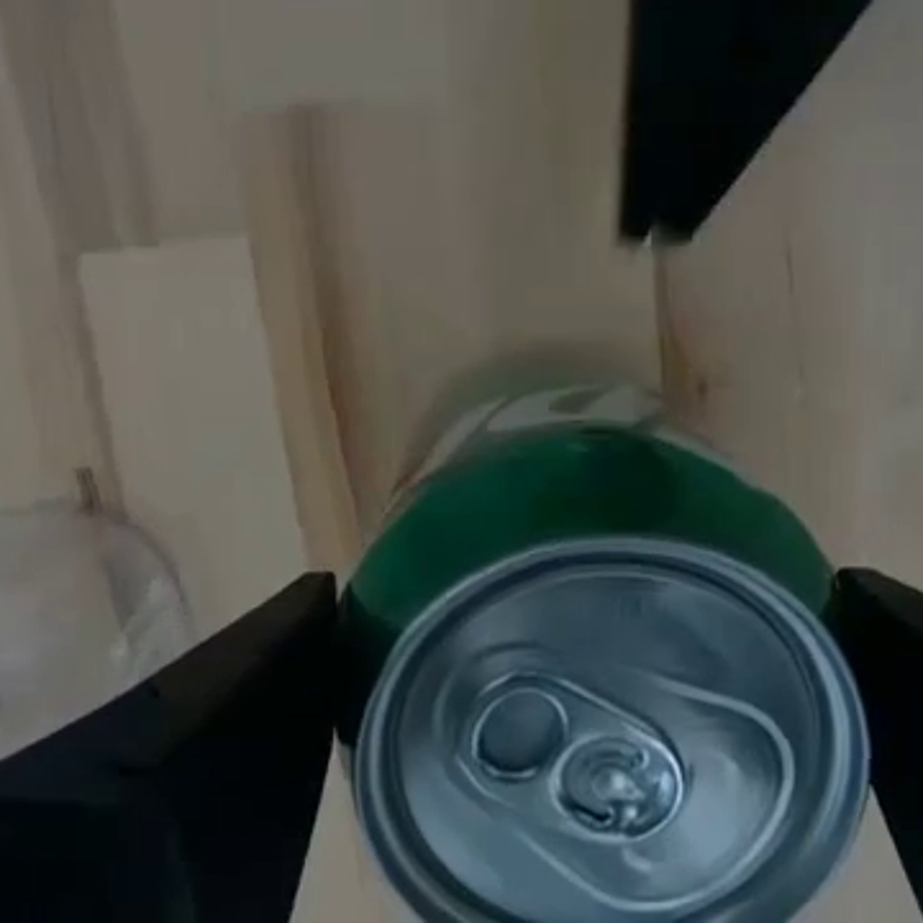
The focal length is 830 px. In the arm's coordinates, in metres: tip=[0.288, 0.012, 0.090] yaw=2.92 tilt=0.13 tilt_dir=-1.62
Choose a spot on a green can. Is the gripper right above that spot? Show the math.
Green can: pixel (603, 734)
Going straight down, the gripper lands at: (569, 614)
Offset right in the image ≈ 0.003 m
Offset up in the image ≈ -0.002 m
Image right, in the arm's axes = (cos(yaw), sin(yaw)) = (cos(2.92), sin(2.92)) = (-0.976, 0.220)
Image up, in the arm's axes = (-sin(yaw), cos(yaw)) = (-0.220, -0.976)
Move = offset right × image right + offset up × image up = 0.003 × (-0.976, 0.220) + (-0.002) × (-0.220, -0.976) = (-0.002, 0.003) m
Target = tip + move = (0.288, 0.012) + (-0.002, 0.003) = (0.286, 0.015) m
Length of the move = √((-0.002)² + 0.003²) = 0.004 m
Lined up (within 0.02 m)? 0.004 < 0.02, so yes
